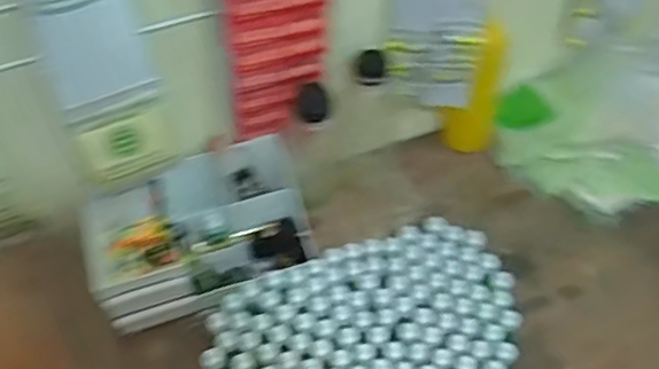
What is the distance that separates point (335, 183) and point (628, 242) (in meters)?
0.359

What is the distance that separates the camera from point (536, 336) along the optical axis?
762 millimetres

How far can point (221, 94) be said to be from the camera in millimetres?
724

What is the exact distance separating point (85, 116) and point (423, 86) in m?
0.375

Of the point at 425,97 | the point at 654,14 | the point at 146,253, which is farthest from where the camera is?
the point at 654,14

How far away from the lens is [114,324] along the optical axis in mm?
738

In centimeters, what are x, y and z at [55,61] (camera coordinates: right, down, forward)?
(-23.7, -10.7, 59.2)

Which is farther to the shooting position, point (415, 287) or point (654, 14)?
point (654, 14)

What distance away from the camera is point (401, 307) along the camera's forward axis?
72.0cm

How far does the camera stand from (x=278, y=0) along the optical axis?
0.632 metres

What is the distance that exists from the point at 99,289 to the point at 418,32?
1.418 feet

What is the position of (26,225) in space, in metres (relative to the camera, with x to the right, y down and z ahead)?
(-0.321, 0.043, 0.727)

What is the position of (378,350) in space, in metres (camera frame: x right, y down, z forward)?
(0.049, 0.168, 0.693)

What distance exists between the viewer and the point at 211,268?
2.560 ft

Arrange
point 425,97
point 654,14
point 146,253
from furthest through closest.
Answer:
point 654,14 > point 425,97 > point 146,253

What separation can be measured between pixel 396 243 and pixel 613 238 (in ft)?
0.885

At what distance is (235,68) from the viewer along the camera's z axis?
681mm

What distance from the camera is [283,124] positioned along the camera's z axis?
78.1 cm

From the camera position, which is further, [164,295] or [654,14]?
[654,14]

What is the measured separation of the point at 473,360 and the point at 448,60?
12.79 inches

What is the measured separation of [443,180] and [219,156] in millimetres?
282

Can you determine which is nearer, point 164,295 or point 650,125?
point 164,295

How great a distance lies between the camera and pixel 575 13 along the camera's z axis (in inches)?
33.21
